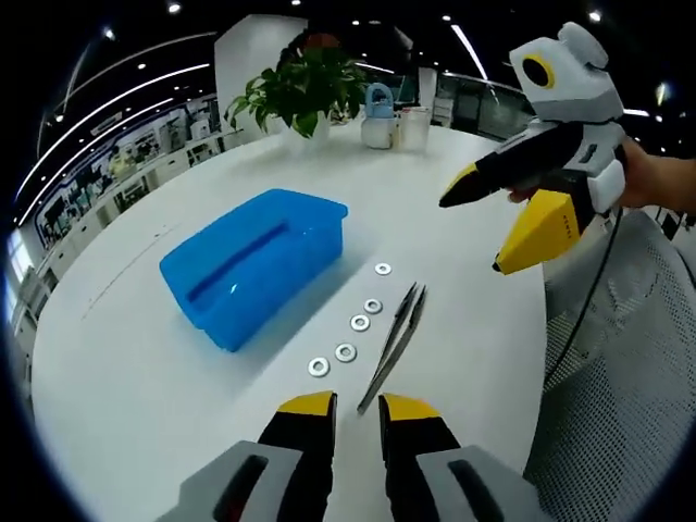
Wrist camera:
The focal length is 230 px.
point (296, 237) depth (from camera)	26.4cm.
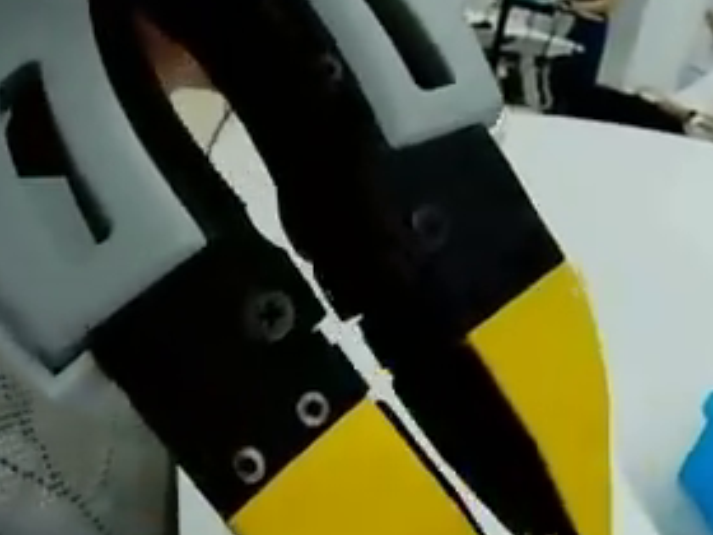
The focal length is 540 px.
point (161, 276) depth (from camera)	5.7cm.
